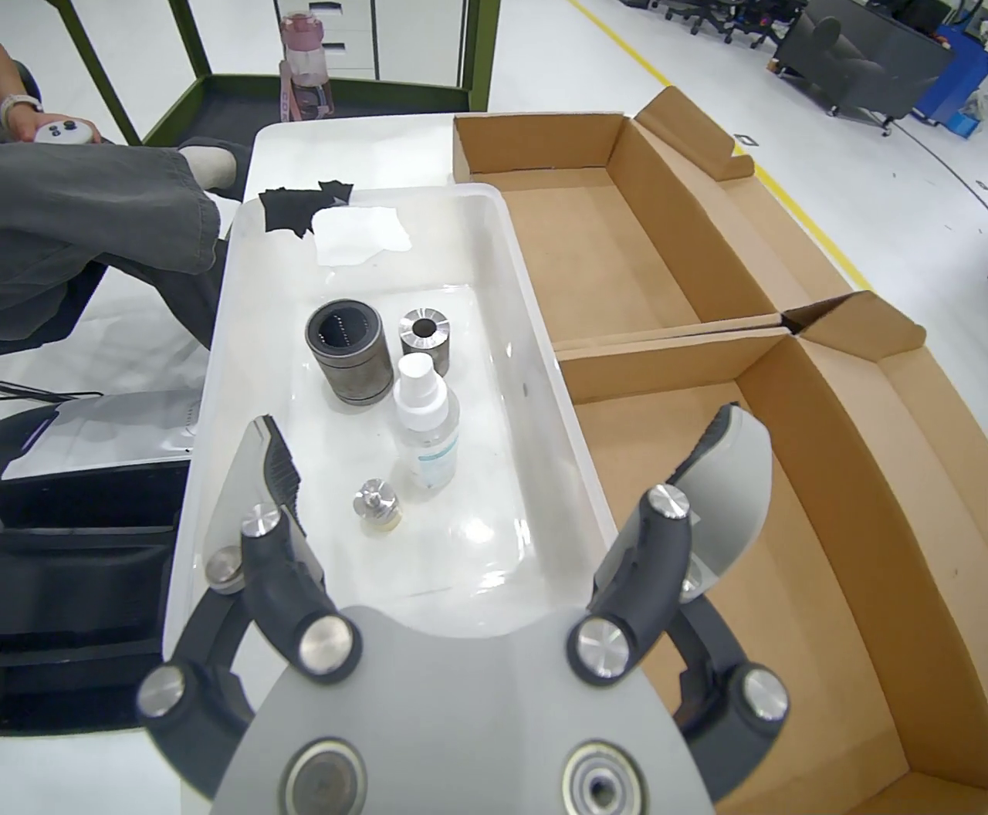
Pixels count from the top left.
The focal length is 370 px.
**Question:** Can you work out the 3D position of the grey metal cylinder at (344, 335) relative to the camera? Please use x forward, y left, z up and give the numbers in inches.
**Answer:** (11.1, 4.2, 1.7)

